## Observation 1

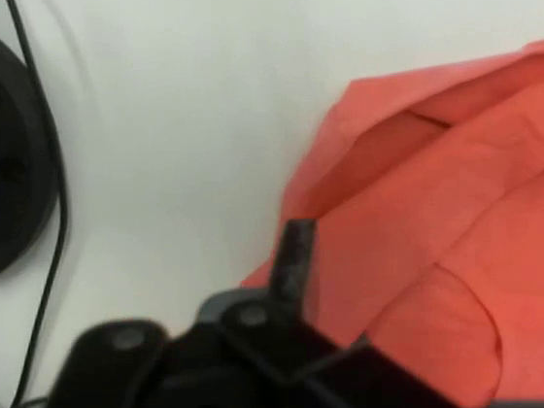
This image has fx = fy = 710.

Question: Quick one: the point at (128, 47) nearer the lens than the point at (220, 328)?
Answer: no

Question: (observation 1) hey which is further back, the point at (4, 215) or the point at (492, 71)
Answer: the point at (4, 215)

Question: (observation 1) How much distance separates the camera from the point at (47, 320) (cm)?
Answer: approx. 43.0cm

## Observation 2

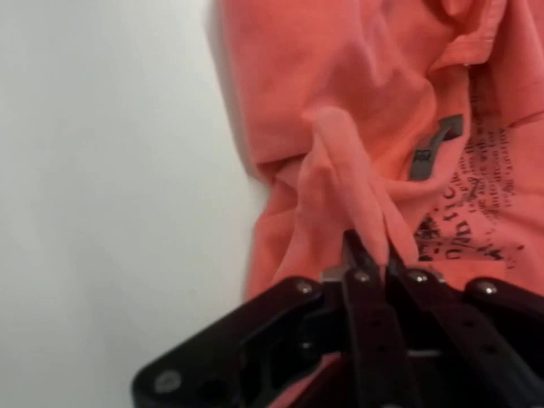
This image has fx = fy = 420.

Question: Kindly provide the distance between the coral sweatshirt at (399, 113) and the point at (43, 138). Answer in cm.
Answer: approx. 20.2cm

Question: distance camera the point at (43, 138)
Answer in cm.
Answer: approx. 23.8cm

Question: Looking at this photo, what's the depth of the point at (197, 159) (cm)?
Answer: approx. 25.3cm

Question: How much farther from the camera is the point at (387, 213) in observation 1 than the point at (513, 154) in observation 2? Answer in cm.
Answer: 8.1cm

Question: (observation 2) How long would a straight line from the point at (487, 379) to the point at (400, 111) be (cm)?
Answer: approx. 18.5cm

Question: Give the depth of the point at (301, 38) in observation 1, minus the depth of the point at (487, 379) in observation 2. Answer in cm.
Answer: 29.1cm

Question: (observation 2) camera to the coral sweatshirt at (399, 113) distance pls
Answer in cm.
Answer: approx. 23.7cm

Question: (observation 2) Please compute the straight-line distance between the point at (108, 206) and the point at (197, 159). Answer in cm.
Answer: approx. 5.8cm

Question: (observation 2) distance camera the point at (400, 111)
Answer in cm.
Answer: approx. 23.7cm

